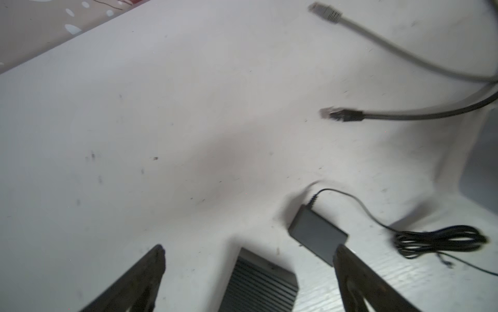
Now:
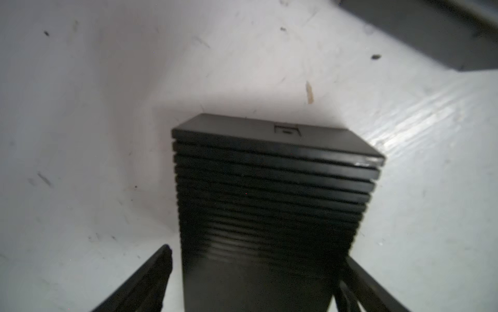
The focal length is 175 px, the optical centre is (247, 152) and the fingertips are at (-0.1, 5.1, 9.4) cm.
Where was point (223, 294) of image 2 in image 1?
out of view
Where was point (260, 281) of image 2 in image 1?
out of view
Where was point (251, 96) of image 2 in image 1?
[257, 245]
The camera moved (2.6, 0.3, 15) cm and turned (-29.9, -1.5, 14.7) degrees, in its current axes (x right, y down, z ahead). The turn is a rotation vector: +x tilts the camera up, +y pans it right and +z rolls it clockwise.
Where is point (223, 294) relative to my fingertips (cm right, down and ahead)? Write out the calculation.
Same point in image 1: out of view, so can't triangulate
Estimated depth: about 8.0 cm
Right of the camera: about -1.1 cm
Down from the camera: about 6.1 cm
Offset = (right, down, depth) - fingertips = (-1.1, 6.1, 8.0) - (-0.1, 5.1, 9.4) = (-1.0, 1.0, -1.4) cm
Would closing now pinch that exact spot? yes
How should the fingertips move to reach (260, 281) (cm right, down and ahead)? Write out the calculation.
Same point in image 1: out of view, so can't triangulate
Estimated depth: about 7.4 cm
Right of the camera: about 0.5 cm
Down from the camera: about 5.1 cm
Offset = (right, down, depth) - fingertips = (0.5, 5.1, 7.4) - (-0.1, 5.1, 9.4) = (0.6, 0.0, -2.0) cm
Would closing now pinch that exact spot? yes
